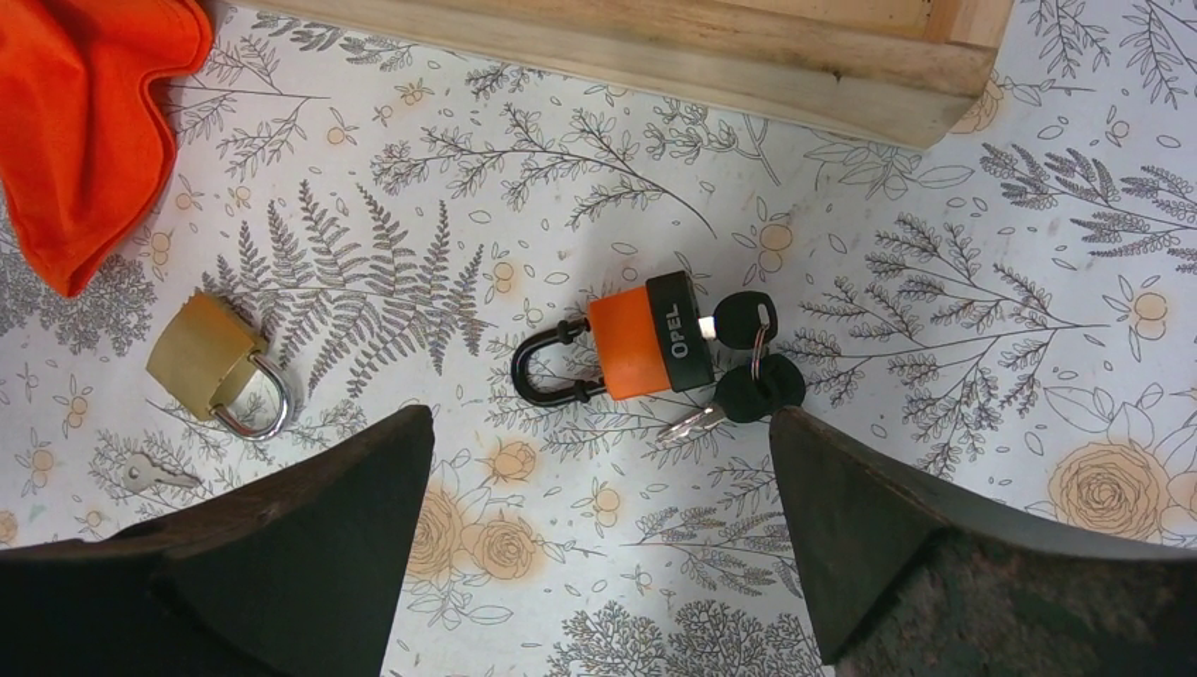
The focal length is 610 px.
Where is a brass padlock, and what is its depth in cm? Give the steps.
Pixel: (205, 358)
Edge pixels: (168, 325), (283, 424)
Apparent span = √((283 − 168)² + (424 − 325)²) = 152 px
True span ≈ 6.8 cm
Depth = focal length × true span / apparent span = 610 × 6.8 / 152 = 27.3 cm
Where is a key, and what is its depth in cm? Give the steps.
Pixel: (746, 310)
Edge pixels: (705, 338), (774, 306)
Apparent span = √((774 − 705)² + (338 − 306)²) = 76 px
True span ≈ 2.9 cm
Depth = focal length × true span / apparent span = 610 × 2.9 / 76 = 23.3 cm
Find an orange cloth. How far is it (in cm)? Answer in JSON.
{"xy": [89, 50], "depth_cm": 29.6}
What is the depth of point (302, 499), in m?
0.088
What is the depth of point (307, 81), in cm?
28.7
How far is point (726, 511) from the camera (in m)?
0.252
